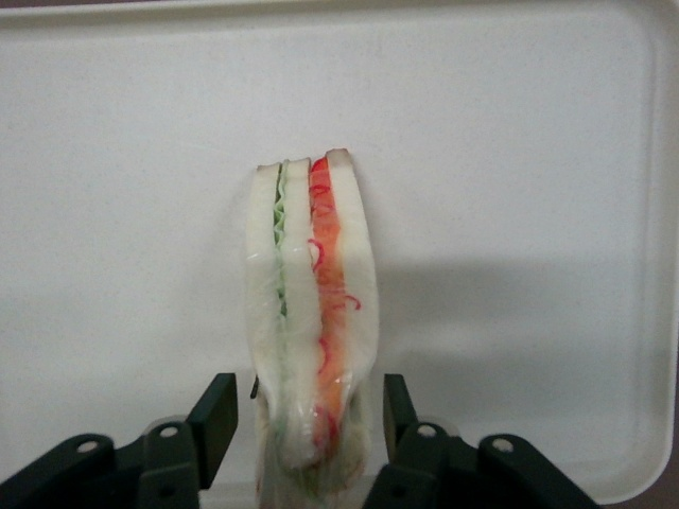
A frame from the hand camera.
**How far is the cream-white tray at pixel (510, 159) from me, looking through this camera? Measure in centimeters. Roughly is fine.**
Approximately 21 centimeters.

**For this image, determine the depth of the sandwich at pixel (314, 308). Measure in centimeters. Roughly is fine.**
Looks like 15 centimeters.

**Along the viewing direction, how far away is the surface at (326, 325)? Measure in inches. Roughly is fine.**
Roughly 6 inches.

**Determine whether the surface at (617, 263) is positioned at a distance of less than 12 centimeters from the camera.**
no

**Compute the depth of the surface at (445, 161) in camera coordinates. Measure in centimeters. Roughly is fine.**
It's roughly 21 centimeters from the lens.

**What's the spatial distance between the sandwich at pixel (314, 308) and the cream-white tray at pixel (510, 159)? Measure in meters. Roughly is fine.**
Straight line: 0.13 meters.

